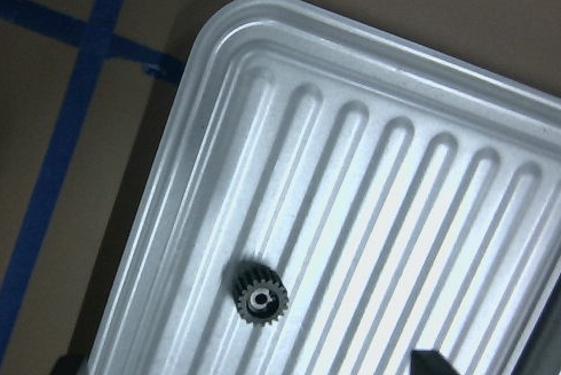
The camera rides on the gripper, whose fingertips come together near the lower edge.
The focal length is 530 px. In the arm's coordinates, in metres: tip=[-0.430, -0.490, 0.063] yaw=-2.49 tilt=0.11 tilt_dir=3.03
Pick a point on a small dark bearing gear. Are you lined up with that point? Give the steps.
Small dark bearing gear: pixel (261, 294)
Where the gripper would land: (224, 290)
Offset right in the image ≈ 0.015 m
Offset up in the image ≈ 0.000 m
Image right, in the arm's axes = (cos(yaw), sin(yaw)) = (cos(-2.49), sin(-2.49)) = (-0.795, -0.606)
Image up, in the arm's axes = (-sin(yaw), cos(yaw)) = (0.606, -0.795)
Move = offset right * image right + offset up * image up = 0.015 * (-0.795, -0.606) + 0.000 * (0.606, -0.795) = (-0.012, -0.009) m
New position = tip + move = (-0.430, -0.490) + (-0.012, -0.009) = (-0.442, -0.499) m
Length of the move = sqrt((-0.012)^2 + (-0.009)^2) = 0.015 m
Lined up (within 0.02 m)? 0.015 < 0.02, so yes
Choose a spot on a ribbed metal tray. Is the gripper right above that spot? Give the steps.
Ribbed metal tray: pixel (334, 153)
Where the gripper would land: (224, 290)
Offset right in the image ≈ 0.045 m
Offset up in the image ≈ 0.056 m
Image right, in the arm's axes = (cos(yaw), sin(yaw)) = (cos(-2.49), sin(-2.49)) = (-0.795, -0.606)
Image up, in the arm's axes = (-sin(yaw), cos(yaw)) = (0.606, -0.795)
Move = offset right * image right + offset up * image up = 0.045 * (-0.795, -0.606) + 0.056 * (0.606, -0.795) = (-0.002, -0.072) m
New position = tip + move = (-0.430, -0.490) + (-0.002, -0.072) = (-0.432, -0.562) m
Length of the move = sqrt((-0.002)^2 + (-0.072)^2) = 0.072 m
Lined up (within 0.02 m)? 0.072 >= 0.02, so no
